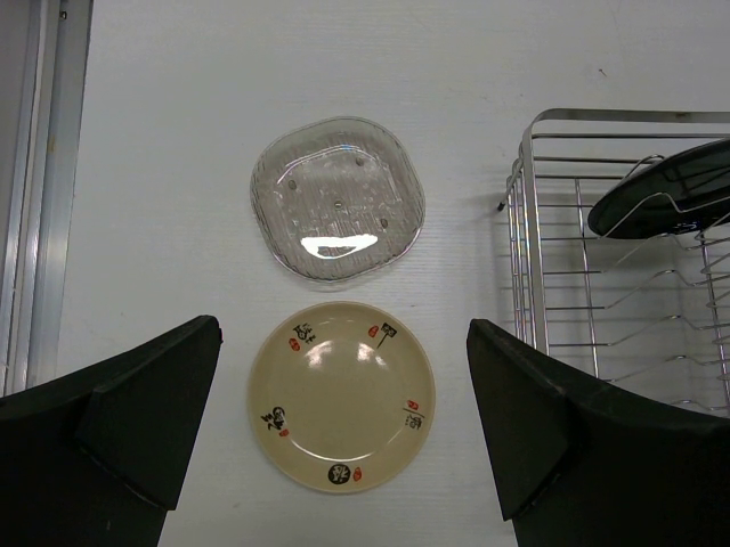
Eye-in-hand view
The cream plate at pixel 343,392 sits 236 mm from the gripper's fingertips.
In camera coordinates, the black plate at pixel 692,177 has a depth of 291 mm.
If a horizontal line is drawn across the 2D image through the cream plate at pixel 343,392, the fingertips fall above it.
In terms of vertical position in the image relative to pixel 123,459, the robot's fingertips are further up.
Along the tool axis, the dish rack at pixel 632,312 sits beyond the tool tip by 149 mm.
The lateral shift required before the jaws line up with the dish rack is 253 mm right.
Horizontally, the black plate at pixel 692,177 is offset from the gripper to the right.
